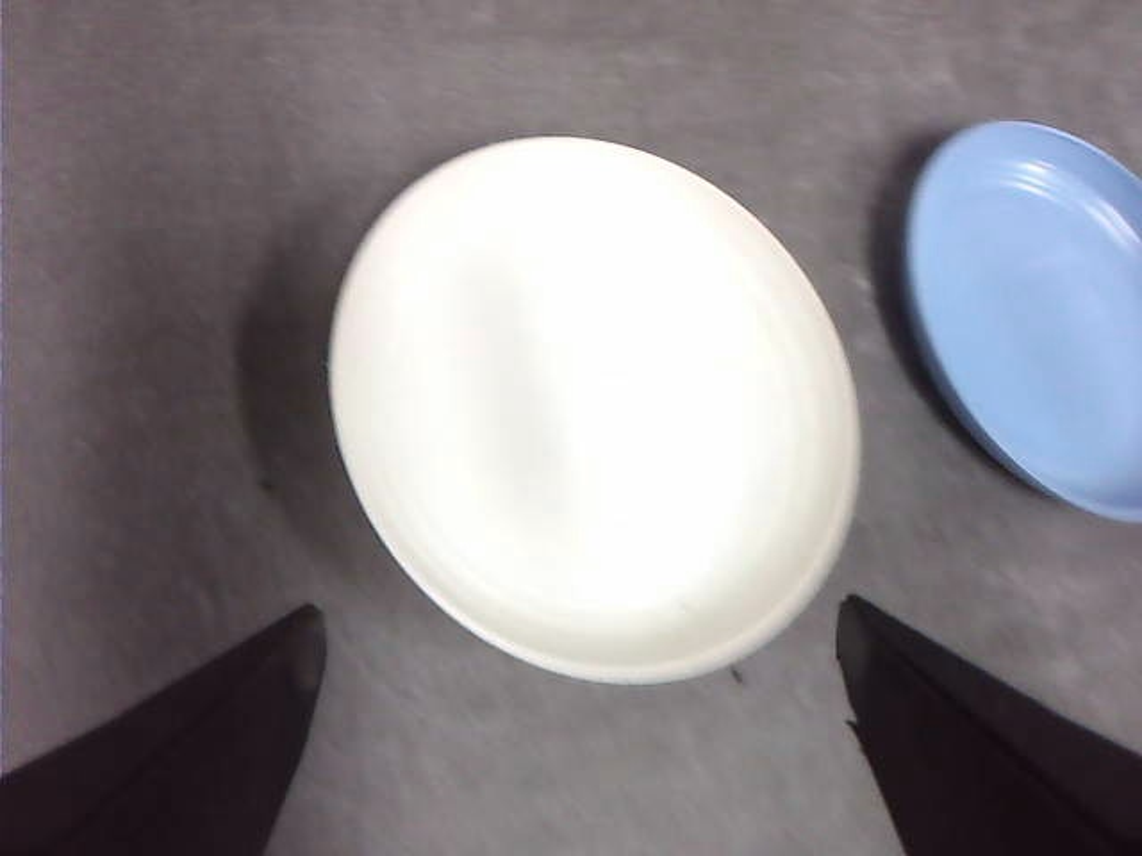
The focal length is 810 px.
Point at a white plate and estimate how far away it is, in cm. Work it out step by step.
Location: (589, 402)
Edge pixels: (390, 205), (799, 614)
Span in pixels = √((799 - 390)² + (614 - 205)²) = 578 px
Physical span ≈ 20.7 cm
Depth = focal length × physical span / span in pixels = 810 × 20.7 / 578 = 29.0 cm
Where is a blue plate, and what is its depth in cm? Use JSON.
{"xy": [1035, 304], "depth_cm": 40.8}
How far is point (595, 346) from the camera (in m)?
0.326
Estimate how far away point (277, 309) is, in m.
0.290
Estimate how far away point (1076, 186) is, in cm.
43.5
